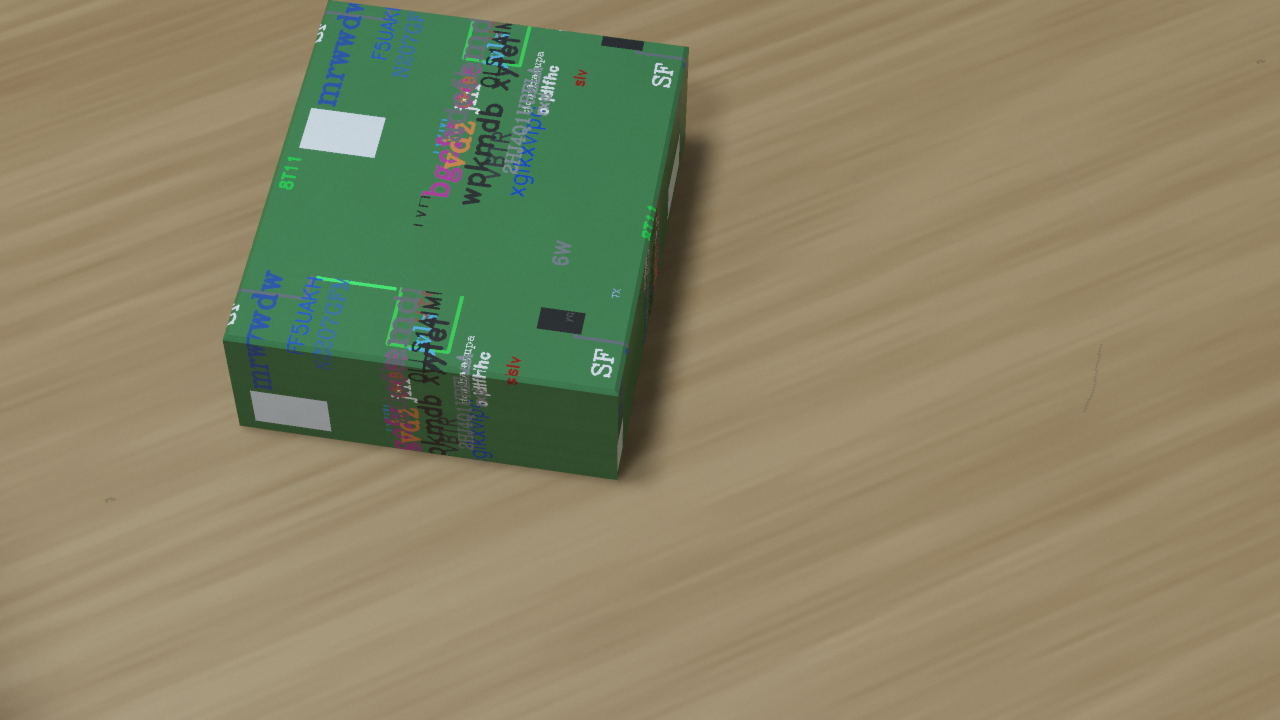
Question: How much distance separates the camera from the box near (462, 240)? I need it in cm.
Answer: 48.3 centimetres.

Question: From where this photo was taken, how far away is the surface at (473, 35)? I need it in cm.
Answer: 51.1 centimetres.

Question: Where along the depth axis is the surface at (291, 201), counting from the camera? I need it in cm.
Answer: 48.8 centimetres.

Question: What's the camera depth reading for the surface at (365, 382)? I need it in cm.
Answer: 47.4 centimetres.

